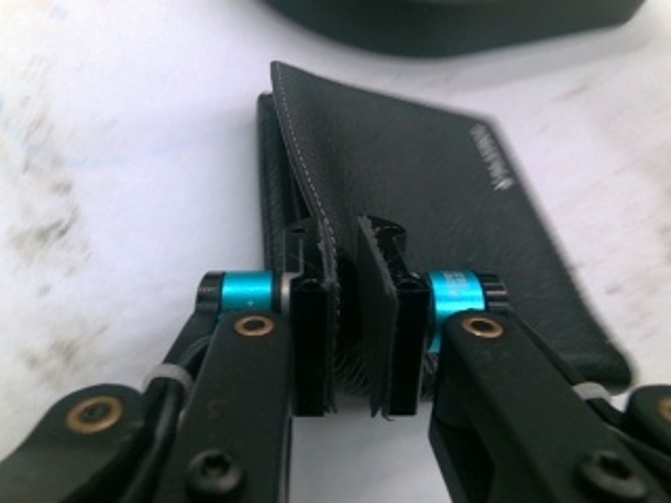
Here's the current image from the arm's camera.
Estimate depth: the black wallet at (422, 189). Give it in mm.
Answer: 156 mm
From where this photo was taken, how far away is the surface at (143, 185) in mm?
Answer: 143 mm
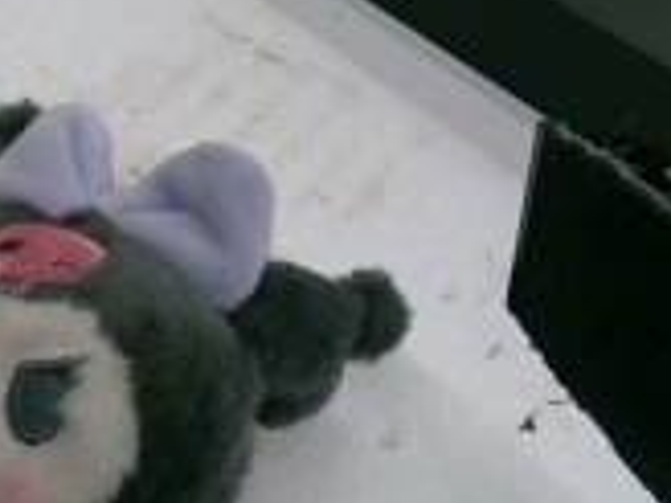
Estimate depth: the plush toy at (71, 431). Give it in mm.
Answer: 108 mm
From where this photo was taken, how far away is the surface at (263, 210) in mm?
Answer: 138 mm
